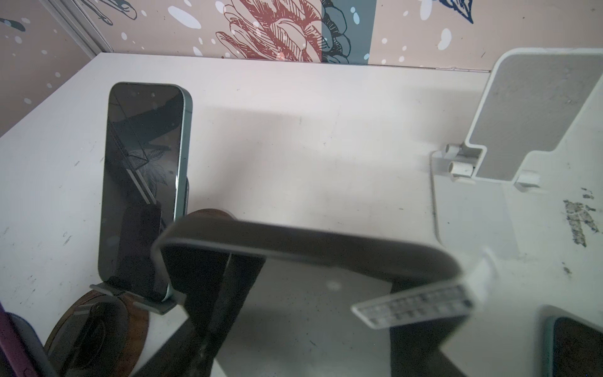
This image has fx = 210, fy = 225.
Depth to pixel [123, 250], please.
161 millimetres.
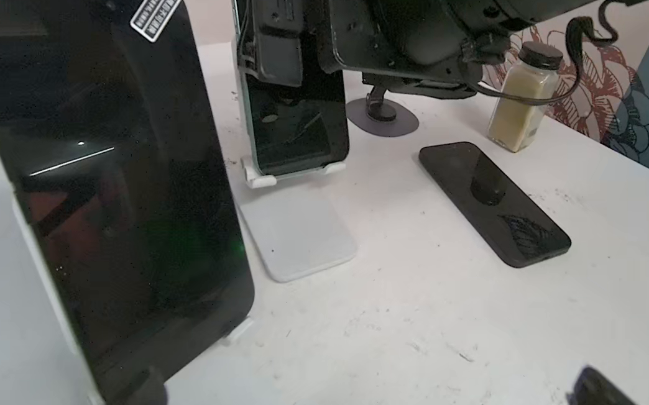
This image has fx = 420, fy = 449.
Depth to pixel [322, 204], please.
345 millimetres.
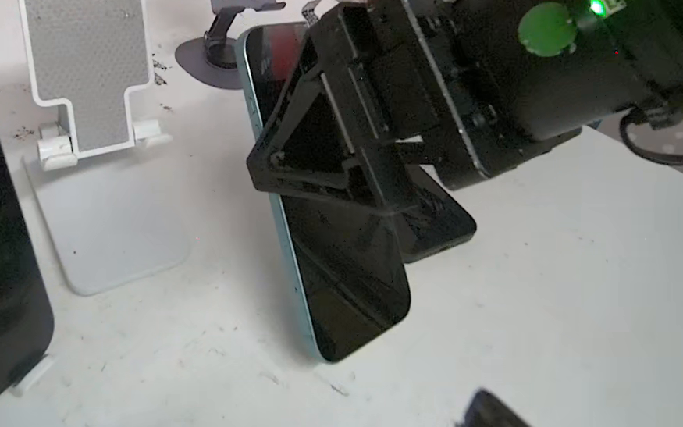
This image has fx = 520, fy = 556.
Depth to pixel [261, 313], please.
277 millimetres.
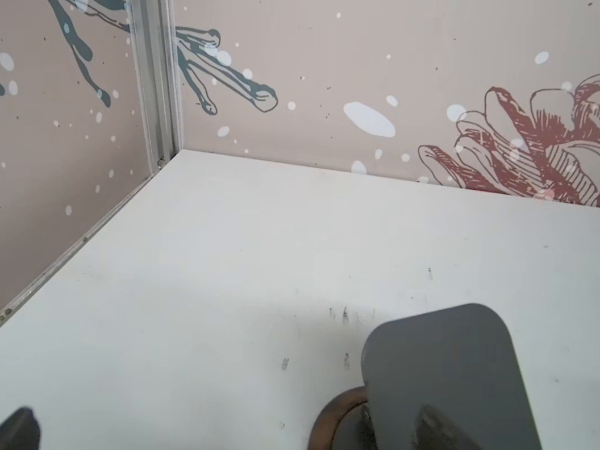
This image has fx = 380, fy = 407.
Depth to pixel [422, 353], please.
167 millimetres.
